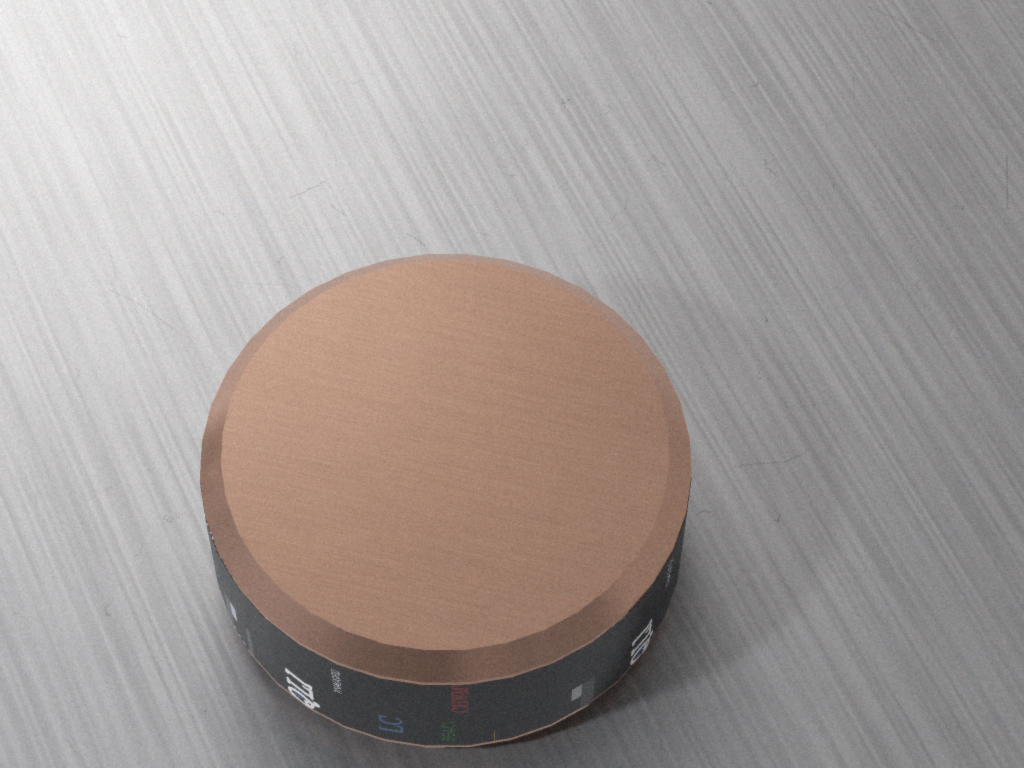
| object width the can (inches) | 3.3 |
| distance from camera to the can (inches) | 17.8 |
